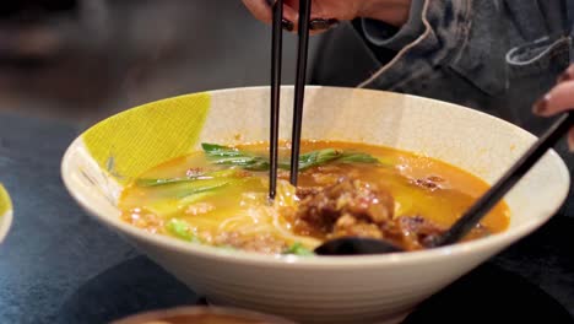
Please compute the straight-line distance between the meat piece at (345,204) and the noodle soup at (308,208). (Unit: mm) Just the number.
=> 22
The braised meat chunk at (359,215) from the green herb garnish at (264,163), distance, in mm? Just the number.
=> 109
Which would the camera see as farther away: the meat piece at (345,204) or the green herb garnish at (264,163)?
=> green herb garnish
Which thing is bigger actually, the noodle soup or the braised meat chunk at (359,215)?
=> noodle soup
